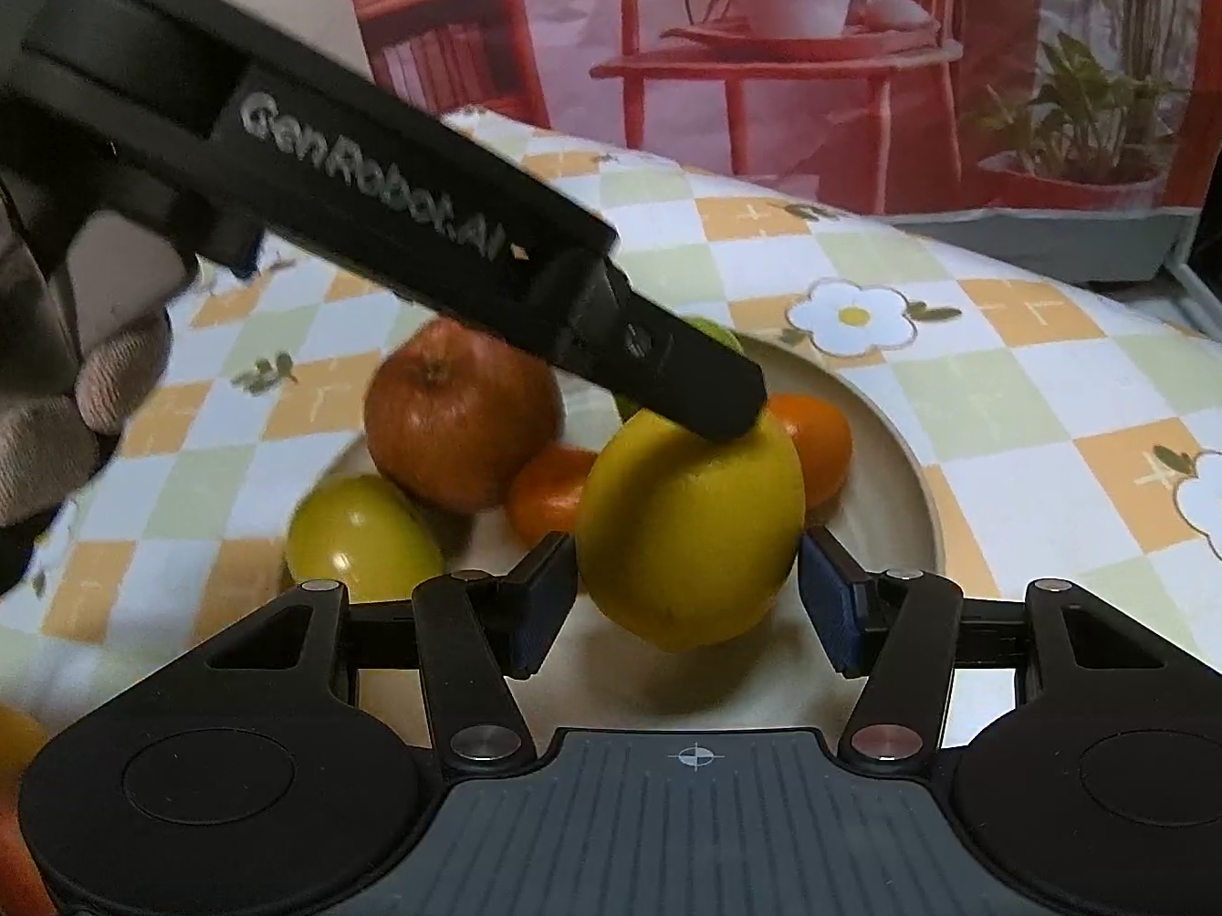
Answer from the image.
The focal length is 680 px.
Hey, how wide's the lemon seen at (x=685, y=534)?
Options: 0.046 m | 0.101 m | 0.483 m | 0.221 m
0.046 m
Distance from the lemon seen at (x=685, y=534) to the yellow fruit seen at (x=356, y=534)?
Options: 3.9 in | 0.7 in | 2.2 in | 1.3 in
3.9 in
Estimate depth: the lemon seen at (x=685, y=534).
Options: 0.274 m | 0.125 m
0.125 m
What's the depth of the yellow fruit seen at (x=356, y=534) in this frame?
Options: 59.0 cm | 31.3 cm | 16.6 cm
16.6 cm
